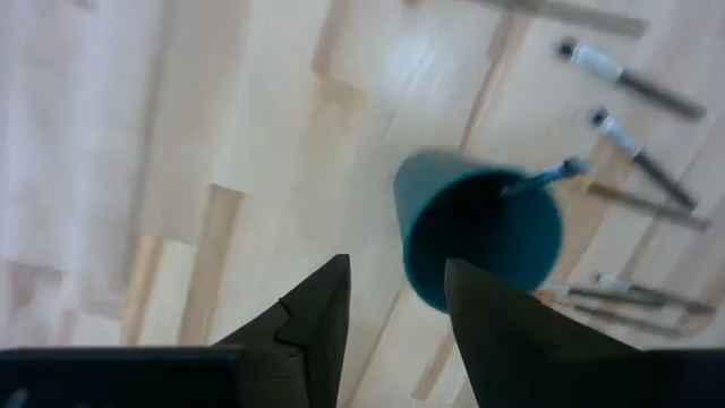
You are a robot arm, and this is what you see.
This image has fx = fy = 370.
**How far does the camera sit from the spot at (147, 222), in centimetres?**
26.5 cm

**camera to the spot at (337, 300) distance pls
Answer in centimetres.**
8.2 cm

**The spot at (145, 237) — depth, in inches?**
10.6 in

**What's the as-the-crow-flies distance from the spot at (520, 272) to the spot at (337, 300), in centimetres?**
15.0 cm

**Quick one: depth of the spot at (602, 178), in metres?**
0.295 m

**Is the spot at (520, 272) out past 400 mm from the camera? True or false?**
false

